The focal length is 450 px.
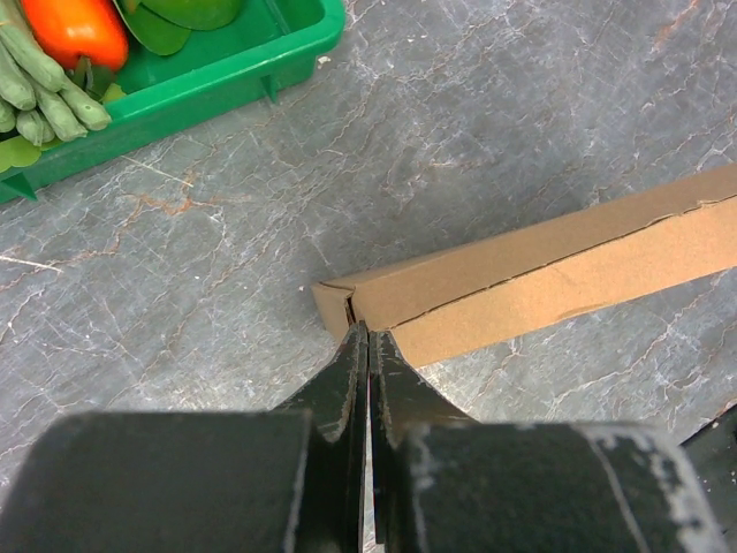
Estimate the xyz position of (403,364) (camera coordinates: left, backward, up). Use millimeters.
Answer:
(-7, -107, -21)

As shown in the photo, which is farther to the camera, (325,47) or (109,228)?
(109,228)

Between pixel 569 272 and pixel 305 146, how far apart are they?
190 millimetres

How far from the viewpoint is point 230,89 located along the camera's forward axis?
0.258m

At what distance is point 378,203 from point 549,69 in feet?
0.562

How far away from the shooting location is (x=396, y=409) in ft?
0.262

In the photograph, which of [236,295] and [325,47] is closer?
[325,47]

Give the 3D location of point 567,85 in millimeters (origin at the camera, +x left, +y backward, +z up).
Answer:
(-144, -337, 144)

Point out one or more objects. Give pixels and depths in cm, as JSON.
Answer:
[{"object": "box", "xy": [540, 271], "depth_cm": 17.3}, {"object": "green crate", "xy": [247, 63], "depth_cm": 23.1}]

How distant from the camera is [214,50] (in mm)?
290

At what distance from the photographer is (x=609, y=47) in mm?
348

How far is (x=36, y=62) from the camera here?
0.193 meters

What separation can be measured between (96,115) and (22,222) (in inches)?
4.42

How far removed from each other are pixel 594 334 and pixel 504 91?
7.32 inches

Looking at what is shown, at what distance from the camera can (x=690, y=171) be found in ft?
1.140

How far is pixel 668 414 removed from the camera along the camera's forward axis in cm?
31.9

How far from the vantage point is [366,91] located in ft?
1.011

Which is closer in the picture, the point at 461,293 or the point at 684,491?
the point at 684,491
